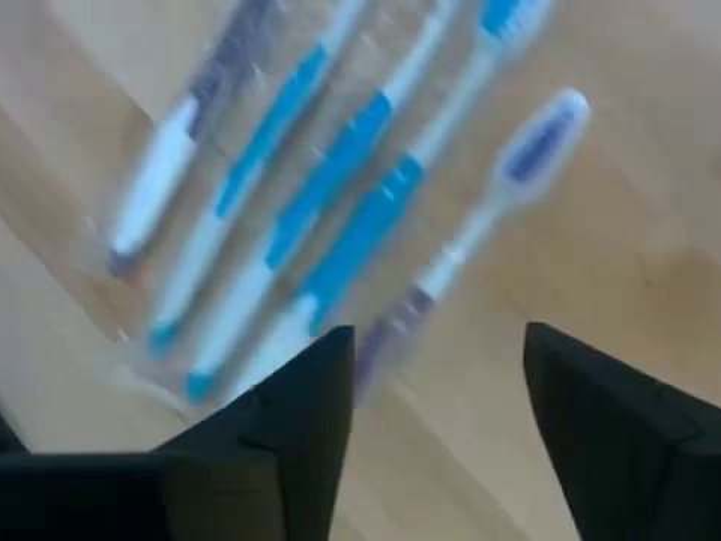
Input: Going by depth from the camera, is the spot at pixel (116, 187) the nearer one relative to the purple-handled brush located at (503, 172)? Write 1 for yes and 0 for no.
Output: 0
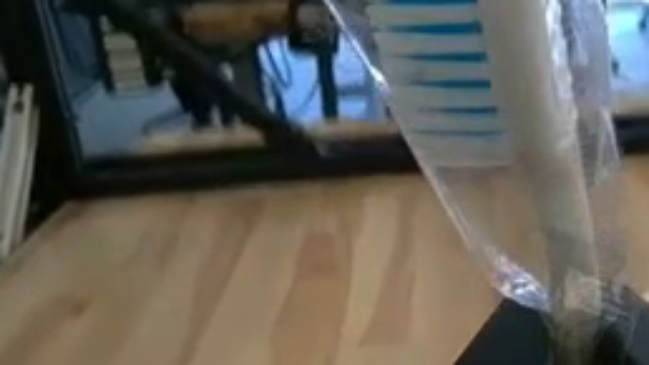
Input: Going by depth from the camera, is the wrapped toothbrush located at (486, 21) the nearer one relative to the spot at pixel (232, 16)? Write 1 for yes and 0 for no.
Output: 1
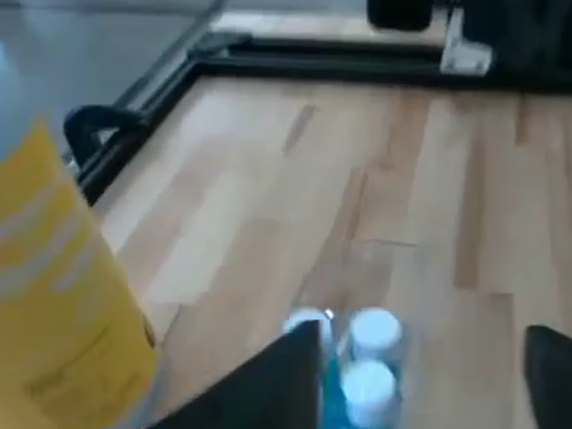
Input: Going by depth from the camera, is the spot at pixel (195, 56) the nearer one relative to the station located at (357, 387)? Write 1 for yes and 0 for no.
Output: 0
